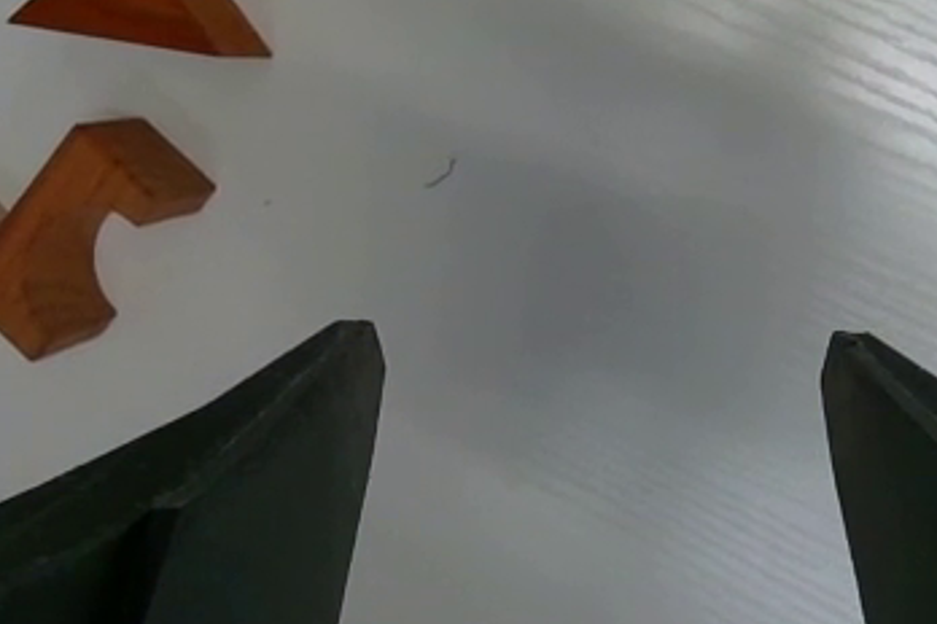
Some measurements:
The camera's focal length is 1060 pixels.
[request] left or right to line up w/ the reddish-brown wooden arch block near <33, 283>?
[reply] left
[request] How far forward is the reddish-brown wooden arch block near <33, 283>, measured from the fingertips along where the gripper points? No need to be exact. Don't use digits.
[reply] nine centimetres
